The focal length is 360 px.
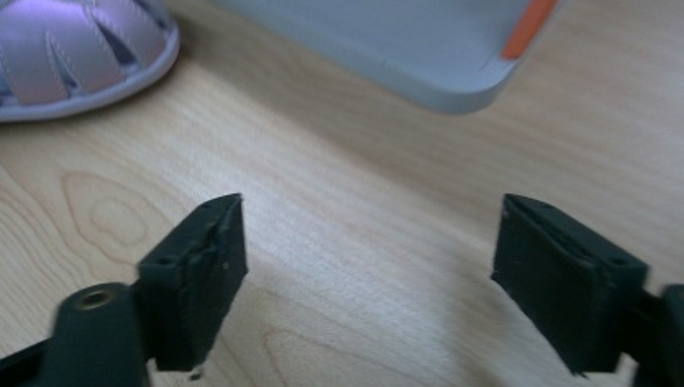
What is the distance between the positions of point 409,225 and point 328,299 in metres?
0.036

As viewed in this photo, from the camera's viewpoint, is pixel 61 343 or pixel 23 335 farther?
pixel 23 335

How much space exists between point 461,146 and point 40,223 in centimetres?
15.4

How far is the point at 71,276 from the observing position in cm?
11.3

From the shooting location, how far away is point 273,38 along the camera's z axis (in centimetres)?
17.0

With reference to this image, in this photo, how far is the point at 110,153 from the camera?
0.137 metres

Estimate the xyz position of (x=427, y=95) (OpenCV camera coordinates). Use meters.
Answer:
(0.034, -0.039, 0.143)

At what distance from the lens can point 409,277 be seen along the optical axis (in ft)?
0.367

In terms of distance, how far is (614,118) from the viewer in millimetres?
144

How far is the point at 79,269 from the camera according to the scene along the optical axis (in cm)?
11.4

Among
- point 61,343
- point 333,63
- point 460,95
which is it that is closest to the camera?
point 61,343

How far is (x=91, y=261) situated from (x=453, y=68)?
0.493 ft

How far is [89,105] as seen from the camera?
0.133m

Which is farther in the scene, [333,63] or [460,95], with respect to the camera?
[333,63]

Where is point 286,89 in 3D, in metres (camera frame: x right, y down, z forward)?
(-0.024, -0.045, 0.153)

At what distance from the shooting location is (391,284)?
111 millimetres

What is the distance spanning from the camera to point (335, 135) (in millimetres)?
140

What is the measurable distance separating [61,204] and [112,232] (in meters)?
0.025

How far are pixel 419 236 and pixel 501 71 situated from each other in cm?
7.6

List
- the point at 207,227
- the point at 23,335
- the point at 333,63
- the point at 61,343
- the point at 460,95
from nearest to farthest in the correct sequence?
the point at 61,343 < the point at 207,227 < the point at 23,335 < the point at 460,95 < the point at 333,63

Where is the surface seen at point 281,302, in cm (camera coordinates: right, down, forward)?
(-1.8, 3.3, 10.8)

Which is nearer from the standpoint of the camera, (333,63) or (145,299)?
(145,299)

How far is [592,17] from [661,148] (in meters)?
0.082
